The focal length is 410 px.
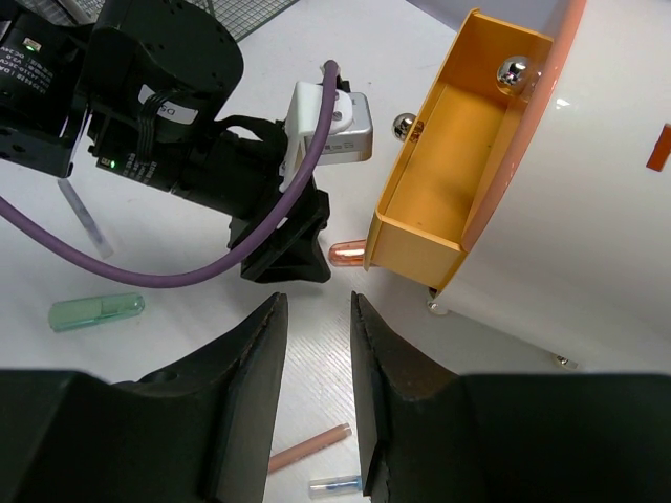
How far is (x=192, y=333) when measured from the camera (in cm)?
39.0

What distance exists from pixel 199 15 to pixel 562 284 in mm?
249

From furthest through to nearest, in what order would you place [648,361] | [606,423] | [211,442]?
1. [648,361]
2. [211,442]
3. [606,423]

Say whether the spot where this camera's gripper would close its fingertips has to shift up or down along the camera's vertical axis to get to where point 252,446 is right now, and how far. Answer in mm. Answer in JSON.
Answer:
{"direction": "down", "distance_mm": 27}

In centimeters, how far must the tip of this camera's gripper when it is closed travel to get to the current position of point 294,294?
26.3

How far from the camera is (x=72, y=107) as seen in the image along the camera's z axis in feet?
0.725

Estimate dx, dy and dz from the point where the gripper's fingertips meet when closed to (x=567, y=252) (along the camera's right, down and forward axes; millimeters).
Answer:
(129, -20, 66)

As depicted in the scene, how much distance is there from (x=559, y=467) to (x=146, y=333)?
414mm

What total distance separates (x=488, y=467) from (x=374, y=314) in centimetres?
9.0

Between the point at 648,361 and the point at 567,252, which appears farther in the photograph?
the point at 648,361

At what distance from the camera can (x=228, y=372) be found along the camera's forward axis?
0.079 metres

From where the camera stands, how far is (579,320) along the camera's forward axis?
0.806 ft

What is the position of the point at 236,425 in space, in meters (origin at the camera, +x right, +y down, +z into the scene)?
(-0.019, 0.032, 0.078)

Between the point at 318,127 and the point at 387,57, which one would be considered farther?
the point at 387,57

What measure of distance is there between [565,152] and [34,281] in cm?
47.3

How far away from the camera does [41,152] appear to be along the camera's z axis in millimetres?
230

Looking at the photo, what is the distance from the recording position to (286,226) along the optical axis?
0.296 meters

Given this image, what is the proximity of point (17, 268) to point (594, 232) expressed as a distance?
0.503m

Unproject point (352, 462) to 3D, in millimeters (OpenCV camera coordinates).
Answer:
(14, 172, 343)

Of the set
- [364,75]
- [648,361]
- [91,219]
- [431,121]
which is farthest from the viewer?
[364,75]

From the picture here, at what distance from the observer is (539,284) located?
0.777 feet

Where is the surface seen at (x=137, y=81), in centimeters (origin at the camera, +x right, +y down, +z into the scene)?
(-10.2, -9.1, 21.0)

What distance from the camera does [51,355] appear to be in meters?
0.378

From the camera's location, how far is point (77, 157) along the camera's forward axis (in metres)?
0.478

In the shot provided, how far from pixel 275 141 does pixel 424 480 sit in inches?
10.37

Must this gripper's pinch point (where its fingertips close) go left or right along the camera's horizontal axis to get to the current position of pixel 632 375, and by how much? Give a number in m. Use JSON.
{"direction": "right", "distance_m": 0.032}

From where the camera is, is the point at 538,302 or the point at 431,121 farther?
the point at 431,121
